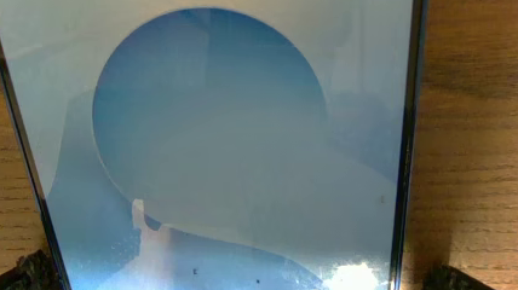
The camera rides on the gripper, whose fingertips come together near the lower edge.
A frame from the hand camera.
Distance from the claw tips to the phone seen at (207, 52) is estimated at 5.7 centimetres.
